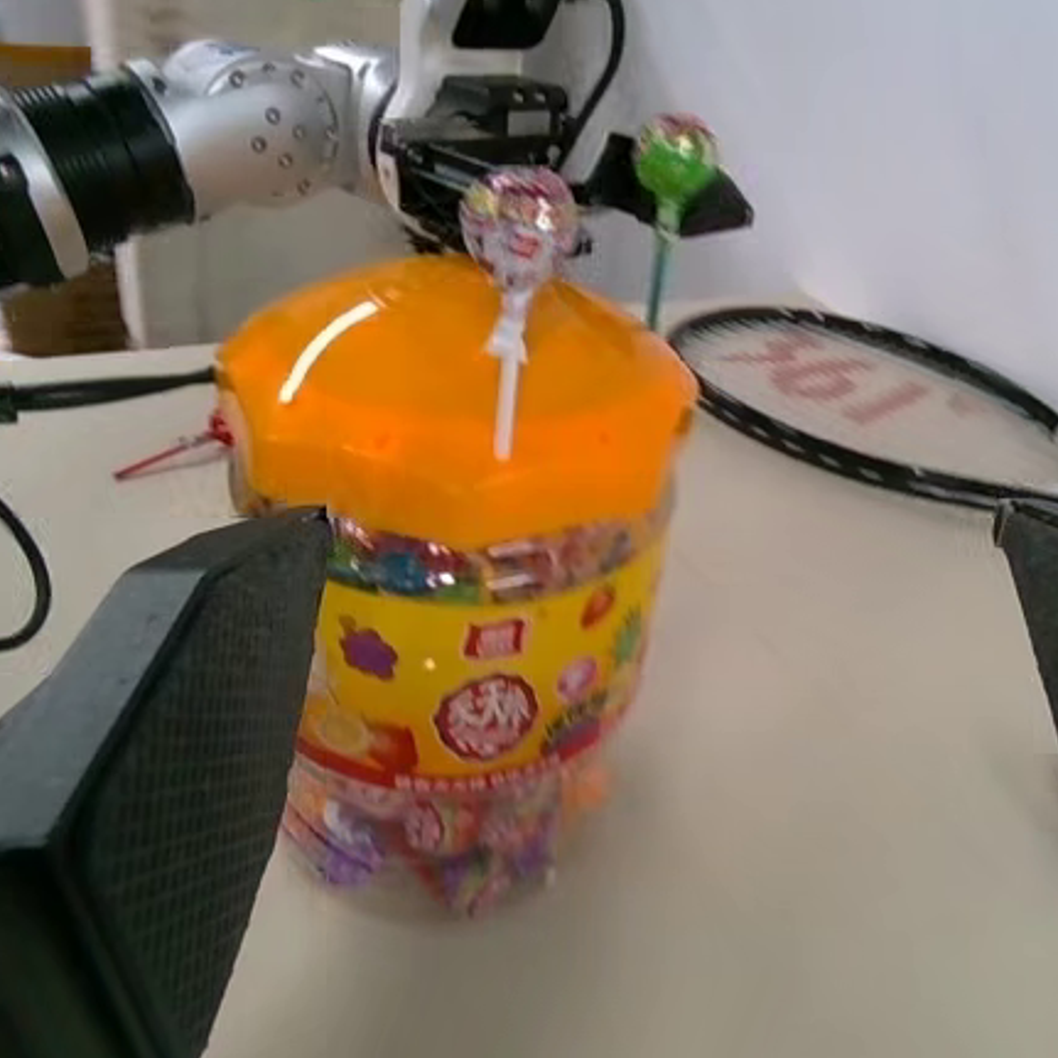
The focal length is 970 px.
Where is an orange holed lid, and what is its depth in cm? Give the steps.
Pixel: (359, 386)
Edges: (228, 346), (674, 454)
Apparent size = √((674 - 228)² + (454 - 346)²) = 459 px
Physical size ≈ 13.0 cm
Depth = focal length × physical size / apparent size = 970 × 13.0 / 459 = 27.5 cm
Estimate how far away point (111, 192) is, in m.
0.33
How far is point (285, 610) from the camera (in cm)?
8.6
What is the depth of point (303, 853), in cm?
34.6
